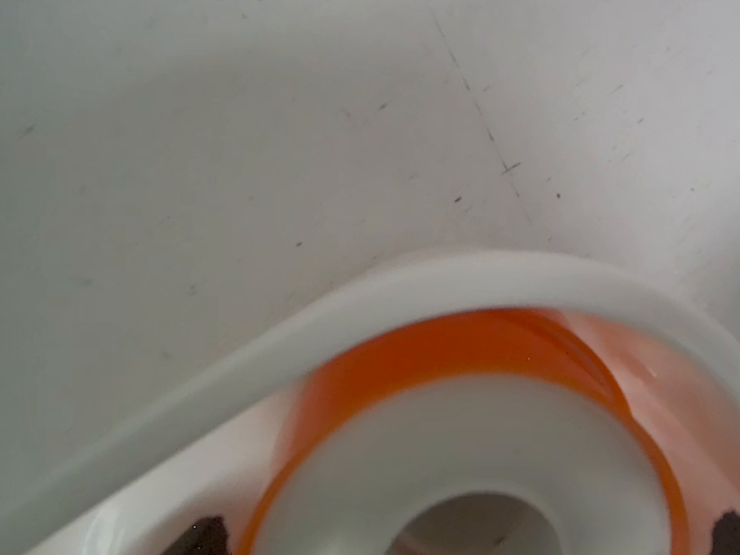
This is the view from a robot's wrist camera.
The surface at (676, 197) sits 12.4cm from the camera.
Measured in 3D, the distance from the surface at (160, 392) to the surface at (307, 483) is 6.9cm.
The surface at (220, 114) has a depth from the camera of 12.7cm.
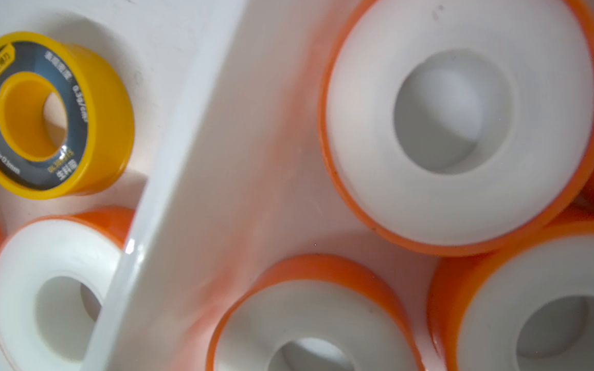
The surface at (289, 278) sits 10.9cm from the camera.
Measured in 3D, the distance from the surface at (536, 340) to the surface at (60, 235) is 16.8cm.
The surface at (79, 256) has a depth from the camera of 11.9cm.
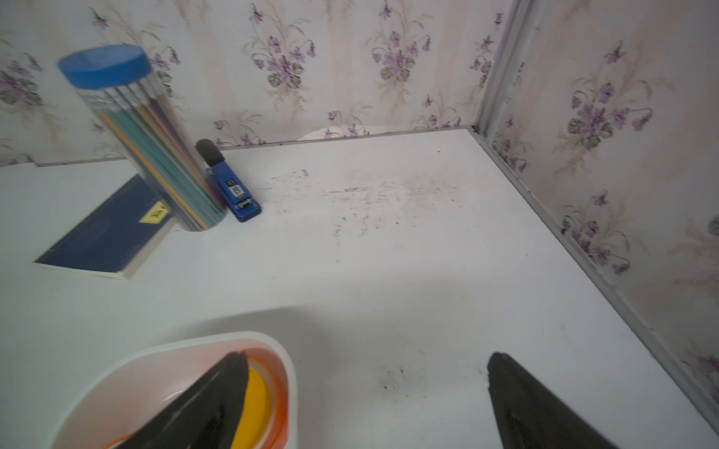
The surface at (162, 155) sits 28.5cm from the camera.
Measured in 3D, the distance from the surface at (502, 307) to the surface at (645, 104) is 30.0cm.
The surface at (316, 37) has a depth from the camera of 45.1cm.
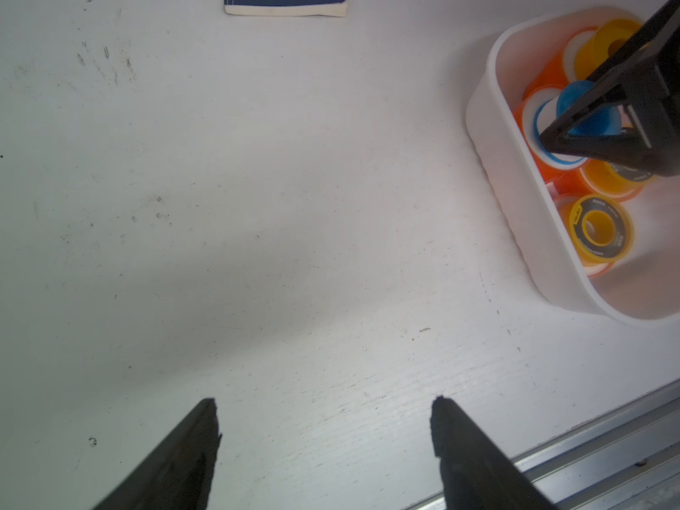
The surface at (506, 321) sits 26.5cm from the camera.
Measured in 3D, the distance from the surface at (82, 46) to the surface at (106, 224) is 18.2cm.
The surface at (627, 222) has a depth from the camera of 24.0cm.
